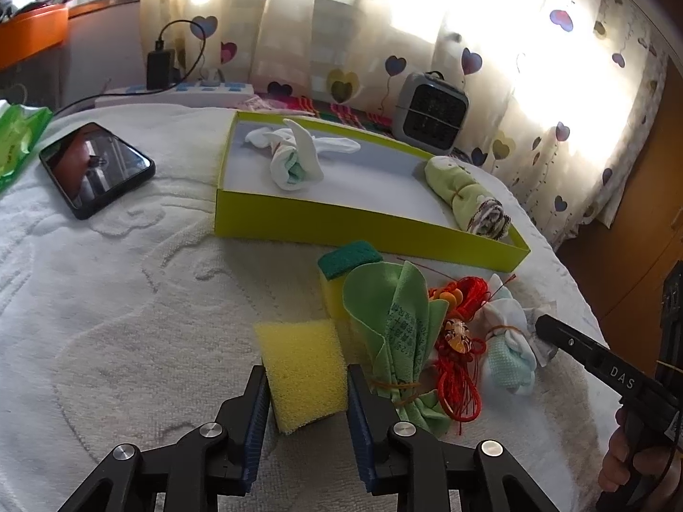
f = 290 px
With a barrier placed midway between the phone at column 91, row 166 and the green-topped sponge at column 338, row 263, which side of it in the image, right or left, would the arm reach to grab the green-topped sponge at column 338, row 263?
right
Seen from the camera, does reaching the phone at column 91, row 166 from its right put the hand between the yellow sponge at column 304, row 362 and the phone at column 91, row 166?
yes
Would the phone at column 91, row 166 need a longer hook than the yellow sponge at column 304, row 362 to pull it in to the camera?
yes
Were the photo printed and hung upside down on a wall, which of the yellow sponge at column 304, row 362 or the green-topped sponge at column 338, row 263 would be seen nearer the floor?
the green-topped sponge
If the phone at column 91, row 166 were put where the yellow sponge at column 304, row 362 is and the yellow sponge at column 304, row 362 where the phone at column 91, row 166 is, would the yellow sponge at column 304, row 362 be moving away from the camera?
yes
